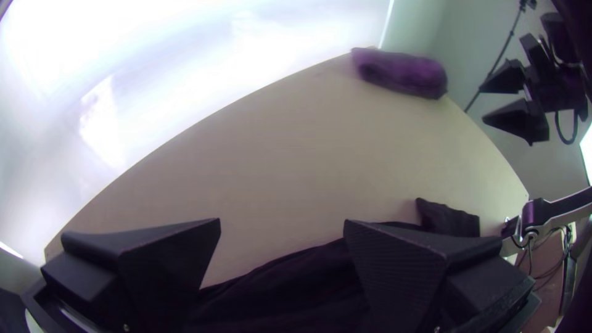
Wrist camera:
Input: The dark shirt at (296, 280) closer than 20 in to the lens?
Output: yes
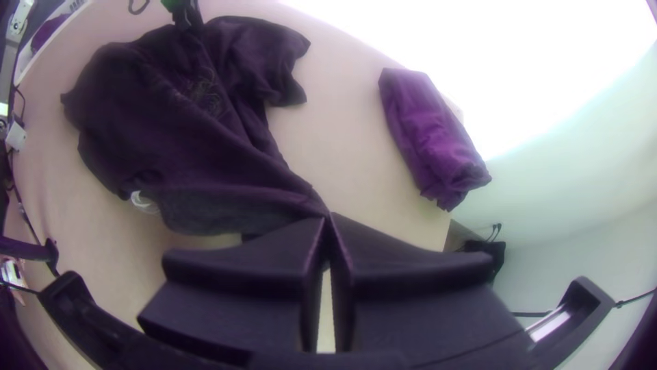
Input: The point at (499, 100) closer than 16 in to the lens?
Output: no
